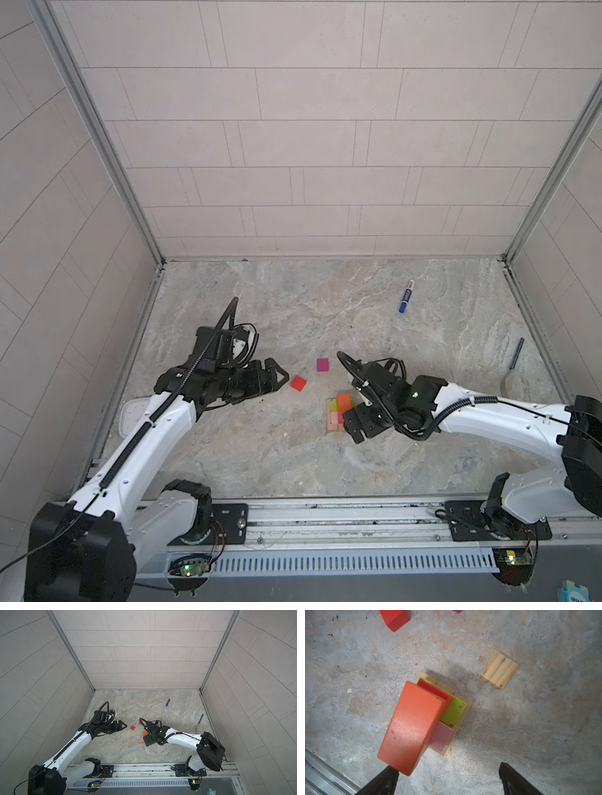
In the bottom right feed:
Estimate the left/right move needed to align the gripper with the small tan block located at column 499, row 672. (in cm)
Seen from the wrist camera, the small tan block located at column 499, row 672 is offset from the fingertips by 6.0 centimeters to the right.
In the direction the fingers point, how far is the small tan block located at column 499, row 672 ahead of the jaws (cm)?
The forward distance from the fingertips along the gripper's pointing direction to the small tan block located at column 499, row 672 is 6.2 centimeters.
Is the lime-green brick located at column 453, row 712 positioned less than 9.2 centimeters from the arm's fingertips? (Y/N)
Y
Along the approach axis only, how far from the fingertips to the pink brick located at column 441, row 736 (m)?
The forward distance from the fingertips along the gripper's pointing direction to the pink brick located at column 441, row 736 is 0.031 meters.
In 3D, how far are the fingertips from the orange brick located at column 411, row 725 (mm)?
The straight-line distance between the gripper tips and the orange brick located at column 411, row 725 is 52 millimeters.
